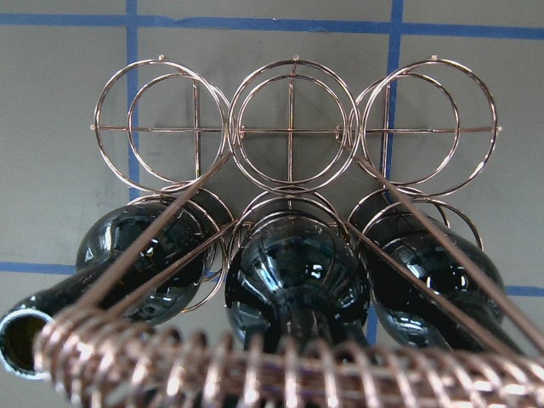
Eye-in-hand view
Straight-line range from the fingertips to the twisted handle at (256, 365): 5.4 centimetres.
